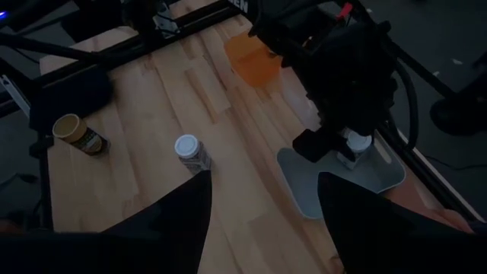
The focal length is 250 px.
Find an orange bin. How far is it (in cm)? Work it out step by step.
Pixel: (256, 63)
Edges: (230, 39), (272, 78)
Size in pixels = sqrt((272 - 230)**2 + (78 - 39)**2) = 57 px
Real size ~ 15.0 cm
Depth = focal length * real size / size in pixels = 250 * 15.0 / 57 = 65.8 cm
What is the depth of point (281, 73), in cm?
64.7
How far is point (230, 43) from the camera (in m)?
0.651
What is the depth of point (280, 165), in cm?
51.8
